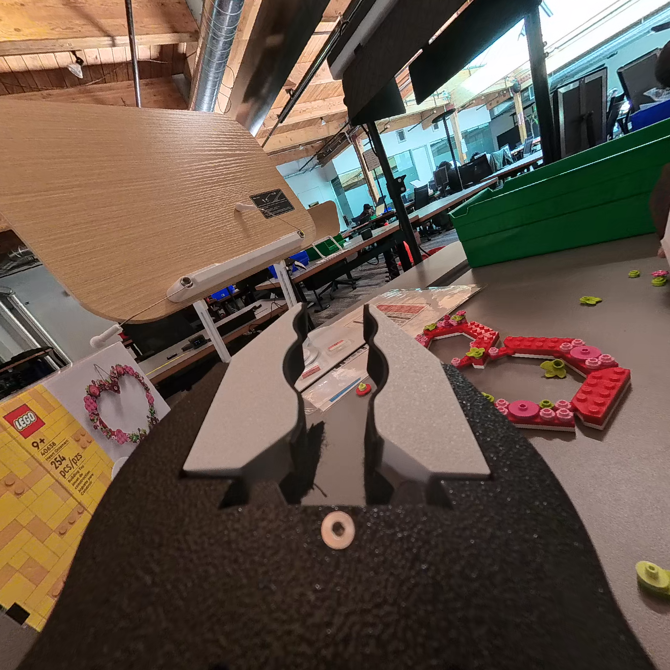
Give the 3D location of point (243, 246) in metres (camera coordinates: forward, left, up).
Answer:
(0.364, 0.119, 0.115)

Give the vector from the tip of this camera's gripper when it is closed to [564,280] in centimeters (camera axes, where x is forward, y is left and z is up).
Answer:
(17.3, -26.5, 4.8)

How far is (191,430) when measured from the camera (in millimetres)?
71

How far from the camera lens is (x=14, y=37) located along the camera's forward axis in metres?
2.087

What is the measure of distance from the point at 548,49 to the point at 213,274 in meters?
7.108

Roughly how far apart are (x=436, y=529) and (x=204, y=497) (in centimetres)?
4.5

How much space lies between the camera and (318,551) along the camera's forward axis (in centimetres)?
4.7

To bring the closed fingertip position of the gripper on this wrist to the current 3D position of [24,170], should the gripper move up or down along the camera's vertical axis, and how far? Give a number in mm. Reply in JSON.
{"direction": "up", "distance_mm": 129}

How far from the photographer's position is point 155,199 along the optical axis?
1.027ft

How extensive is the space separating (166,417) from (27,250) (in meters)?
7.455

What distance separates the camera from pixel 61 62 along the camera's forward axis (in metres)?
2.805

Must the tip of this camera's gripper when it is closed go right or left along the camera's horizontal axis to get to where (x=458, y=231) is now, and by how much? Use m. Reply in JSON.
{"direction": "right", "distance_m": 0.206}

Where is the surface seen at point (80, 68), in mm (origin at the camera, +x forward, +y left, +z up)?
(2762, 2504, 2621)

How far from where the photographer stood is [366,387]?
285 mm

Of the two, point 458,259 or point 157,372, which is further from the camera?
point 157,372

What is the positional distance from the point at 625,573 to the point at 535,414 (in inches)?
3.08

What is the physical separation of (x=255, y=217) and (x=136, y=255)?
16.9 cm

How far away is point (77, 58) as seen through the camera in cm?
278.3

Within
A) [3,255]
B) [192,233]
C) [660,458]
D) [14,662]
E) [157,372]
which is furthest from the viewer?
[3,255]

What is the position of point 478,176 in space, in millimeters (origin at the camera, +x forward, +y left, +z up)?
(4471, -2290, 2523)

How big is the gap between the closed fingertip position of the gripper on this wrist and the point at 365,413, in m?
0.138

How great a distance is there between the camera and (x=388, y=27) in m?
0.408

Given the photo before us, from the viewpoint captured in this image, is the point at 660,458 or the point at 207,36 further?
the point at 207,36

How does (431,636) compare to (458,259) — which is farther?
(458,259)

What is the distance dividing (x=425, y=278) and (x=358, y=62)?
377 millimetres

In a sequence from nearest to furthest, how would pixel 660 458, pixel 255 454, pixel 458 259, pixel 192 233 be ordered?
pixel 255 454 → pixel 660 458 → pixel 192 233 → pixel 458 259

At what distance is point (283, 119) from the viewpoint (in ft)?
16.150
